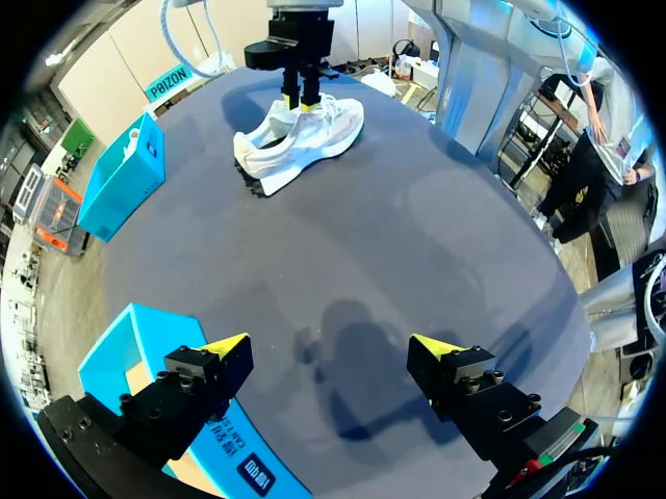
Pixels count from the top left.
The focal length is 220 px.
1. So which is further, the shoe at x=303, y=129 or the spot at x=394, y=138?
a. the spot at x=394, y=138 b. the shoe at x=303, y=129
a.
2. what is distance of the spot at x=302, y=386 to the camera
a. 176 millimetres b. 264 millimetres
b.
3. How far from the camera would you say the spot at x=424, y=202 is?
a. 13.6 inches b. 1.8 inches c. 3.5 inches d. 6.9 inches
a.
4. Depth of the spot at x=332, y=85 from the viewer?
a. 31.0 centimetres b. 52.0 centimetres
b.
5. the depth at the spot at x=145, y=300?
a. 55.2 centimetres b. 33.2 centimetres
b.
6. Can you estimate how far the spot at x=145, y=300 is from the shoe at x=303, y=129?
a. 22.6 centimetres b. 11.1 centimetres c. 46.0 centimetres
c.
